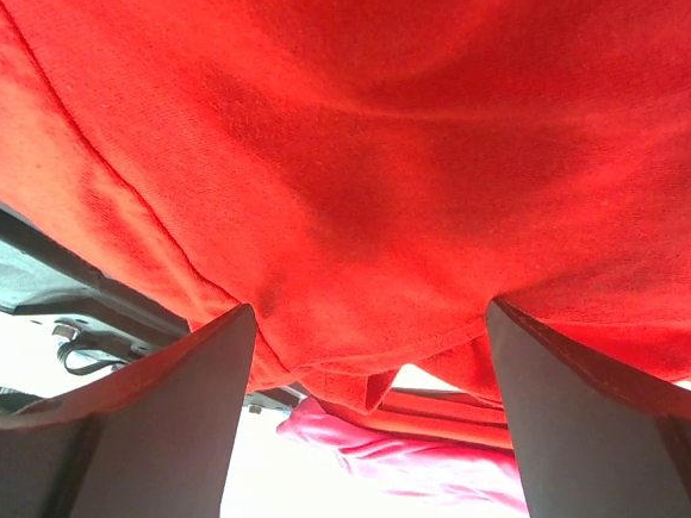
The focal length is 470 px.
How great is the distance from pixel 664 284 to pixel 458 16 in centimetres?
9.5

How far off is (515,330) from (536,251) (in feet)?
0.075

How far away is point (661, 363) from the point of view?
13.8 centimetres

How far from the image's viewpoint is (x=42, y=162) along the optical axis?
5.04 inches

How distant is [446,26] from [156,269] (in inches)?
4.76

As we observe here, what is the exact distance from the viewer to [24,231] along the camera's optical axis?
187 mm

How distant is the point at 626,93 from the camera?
0.089 meters

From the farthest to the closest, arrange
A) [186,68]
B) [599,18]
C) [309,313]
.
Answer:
[309,313], [186,68], [599,18]

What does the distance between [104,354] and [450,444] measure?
0.687 feet

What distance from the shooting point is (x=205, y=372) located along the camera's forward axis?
0.361 feet

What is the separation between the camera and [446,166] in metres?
0.109

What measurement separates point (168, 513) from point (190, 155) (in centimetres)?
8.3

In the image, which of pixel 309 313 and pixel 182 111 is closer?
pixel 182 111

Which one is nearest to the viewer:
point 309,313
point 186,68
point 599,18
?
point 599,18

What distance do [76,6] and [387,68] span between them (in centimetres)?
6.6

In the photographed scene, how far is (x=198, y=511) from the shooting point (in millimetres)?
107

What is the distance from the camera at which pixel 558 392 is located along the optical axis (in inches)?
3.67

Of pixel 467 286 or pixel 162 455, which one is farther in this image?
pixel 467 286

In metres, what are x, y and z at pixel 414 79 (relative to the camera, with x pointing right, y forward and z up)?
(0.015, 0.094, 0.038)

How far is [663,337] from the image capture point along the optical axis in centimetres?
14.0

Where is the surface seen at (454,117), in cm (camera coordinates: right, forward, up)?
(2.4, 10.0, 3.2)

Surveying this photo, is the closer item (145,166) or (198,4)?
(198,4)

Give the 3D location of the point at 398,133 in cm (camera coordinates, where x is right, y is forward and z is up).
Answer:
(1.3, 10.5, 2.9)
